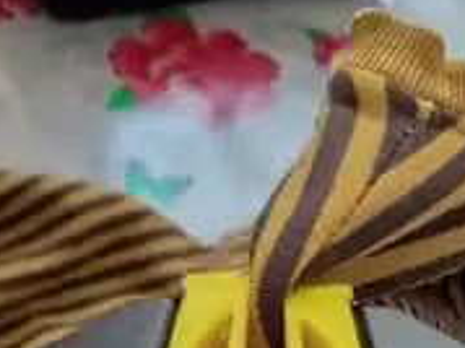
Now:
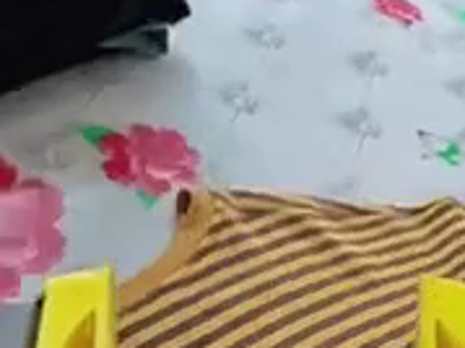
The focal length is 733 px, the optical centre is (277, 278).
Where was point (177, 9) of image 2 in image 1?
out of view
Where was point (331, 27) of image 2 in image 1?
out of view
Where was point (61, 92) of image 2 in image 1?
out of view
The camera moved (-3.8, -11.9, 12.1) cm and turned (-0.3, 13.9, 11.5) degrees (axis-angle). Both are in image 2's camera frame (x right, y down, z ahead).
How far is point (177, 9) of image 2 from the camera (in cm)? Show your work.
Same point in image 1: out of view, so can't triangulate
Depth ≈ 63.4 cm
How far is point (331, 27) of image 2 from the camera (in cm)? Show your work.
Same point in image 1: out of view, so can't triangulate
Depth ≈ 80.3 cm
